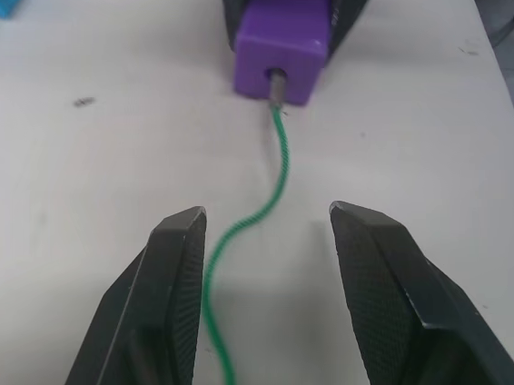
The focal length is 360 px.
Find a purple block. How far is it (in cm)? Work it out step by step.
Location: (284, 30)
Edge pixels: (237, 35), (327, 50)
Size in the image = √((327 − 237)² + (50 − 35)²) = 91 px
Real size ≈ 2.9 cm
Distance = focal length × real size ÷ size in the image = 360 × 2.9 ÷ 91 = 11.5 cm
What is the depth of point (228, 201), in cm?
11.6
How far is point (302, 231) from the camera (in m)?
0.112
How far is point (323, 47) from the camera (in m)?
0.115
